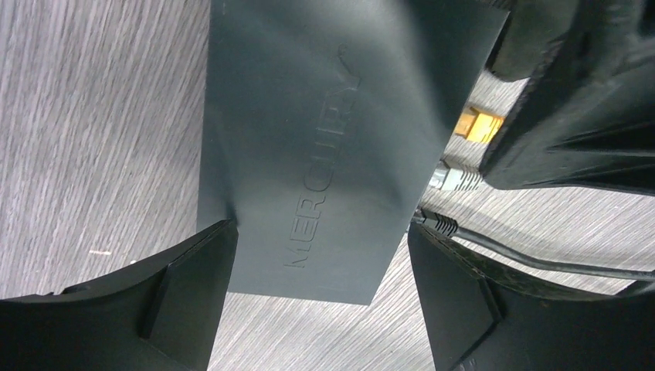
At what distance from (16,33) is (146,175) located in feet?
0.234

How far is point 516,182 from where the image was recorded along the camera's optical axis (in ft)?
0.402

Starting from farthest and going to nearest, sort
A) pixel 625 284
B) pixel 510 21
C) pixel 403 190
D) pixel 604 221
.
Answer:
pixel 625 284 > pixel 604 221 > pixel 403 190 > pixel 510 21

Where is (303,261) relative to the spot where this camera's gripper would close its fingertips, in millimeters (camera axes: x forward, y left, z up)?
(21, 9, -20)

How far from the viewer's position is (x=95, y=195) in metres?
0.167

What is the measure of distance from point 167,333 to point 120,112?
0.105 meters

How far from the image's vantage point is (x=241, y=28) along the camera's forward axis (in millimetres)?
110

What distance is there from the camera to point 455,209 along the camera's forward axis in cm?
19.4

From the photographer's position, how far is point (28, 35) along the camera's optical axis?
4.99 inches

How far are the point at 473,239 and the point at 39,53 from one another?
0.222 meters

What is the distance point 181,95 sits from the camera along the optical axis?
14.4cm

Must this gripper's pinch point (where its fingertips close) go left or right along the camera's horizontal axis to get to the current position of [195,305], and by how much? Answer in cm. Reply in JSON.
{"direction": "left", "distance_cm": 3.8}

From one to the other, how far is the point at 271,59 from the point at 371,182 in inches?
2.62

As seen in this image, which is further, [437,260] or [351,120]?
[351,120]

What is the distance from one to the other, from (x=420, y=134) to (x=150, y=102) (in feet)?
0.383

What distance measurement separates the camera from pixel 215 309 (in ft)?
0.397

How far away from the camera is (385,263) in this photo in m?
0.177

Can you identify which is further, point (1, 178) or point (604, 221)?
point (604, 221)

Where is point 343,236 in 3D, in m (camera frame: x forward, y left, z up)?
(0.164, -0.008, -0.024)

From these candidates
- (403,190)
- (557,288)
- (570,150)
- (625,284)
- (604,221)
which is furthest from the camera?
(625,284)

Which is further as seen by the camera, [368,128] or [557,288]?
[368,128]

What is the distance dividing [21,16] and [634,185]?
21.8 cm

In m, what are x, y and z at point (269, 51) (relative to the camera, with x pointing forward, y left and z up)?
(0.115, 0.020, 0.047)

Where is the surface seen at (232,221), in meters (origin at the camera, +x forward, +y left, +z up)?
(0.147, 0.042, -0.016)

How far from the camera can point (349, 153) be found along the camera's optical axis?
0.140 m

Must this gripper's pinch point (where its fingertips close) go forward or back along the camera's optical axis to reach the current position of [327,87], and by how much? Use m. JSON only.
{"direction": "back", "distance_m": 0.026}

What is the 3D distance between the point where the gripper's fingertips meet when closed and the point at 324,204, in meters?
0.011
